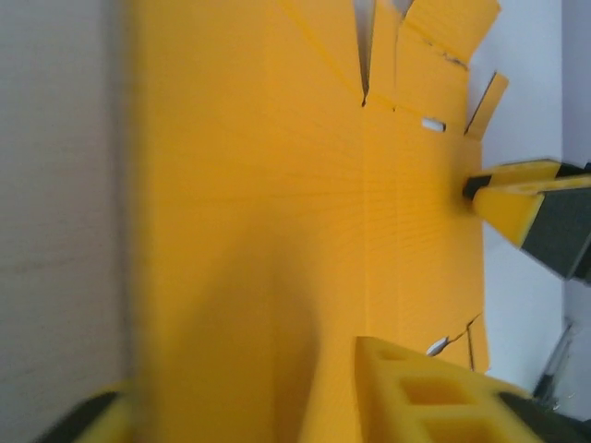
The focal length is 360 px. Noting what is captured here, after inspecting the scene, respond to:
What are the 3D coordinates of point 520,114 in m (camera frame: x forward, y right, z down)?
(0.387, 0.246, -0.115)

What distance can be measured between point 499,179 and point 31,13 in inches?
10.21

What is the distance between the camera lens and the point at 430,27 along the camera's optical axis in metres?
0.22

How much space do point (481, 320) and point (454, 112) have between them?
17.5cm

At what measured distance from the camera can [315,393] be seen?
13.2 cm

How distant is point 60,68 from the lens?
0.08 meters

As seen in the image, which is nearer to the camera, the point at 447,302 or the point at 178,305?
the point at 178,305

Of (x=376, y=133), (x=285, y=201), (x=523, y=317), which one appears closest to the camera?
(x=285, y=201)

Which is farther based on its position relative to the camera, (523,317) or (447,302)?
(523,317)

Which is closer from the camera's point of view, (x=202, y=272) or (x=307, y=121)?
(x=202, y=272)

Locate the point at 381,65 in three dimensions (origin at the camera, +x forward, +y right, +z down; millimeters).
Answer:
(175, 43, -75)

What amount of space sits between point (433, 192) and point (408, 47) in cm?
8.6

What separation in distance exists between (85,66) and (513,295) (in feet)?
1.39

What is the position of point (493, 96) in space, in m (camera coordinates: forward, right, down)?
(0.314, 0.176, -0.109)

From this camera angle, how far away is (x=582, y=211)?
7.34 inches

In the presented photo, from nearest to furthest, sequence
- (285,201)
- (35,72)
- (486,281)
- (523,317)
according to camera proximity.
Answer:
(35,72)
(285,201)
(486,281)
(523,317)

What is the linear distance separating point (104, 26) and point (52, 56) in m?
0.01

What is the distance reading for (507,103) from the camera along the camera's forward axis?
35.0 cm

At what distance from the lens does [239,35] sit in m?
0.11

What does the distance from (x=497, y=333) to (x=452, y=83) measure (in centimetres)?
23.5

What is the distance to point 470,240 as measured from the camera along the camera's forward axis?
0.906 ft

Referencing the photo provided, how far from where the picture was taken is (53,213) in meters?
0.08

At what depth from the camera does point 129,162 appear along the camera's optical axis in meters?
0.09
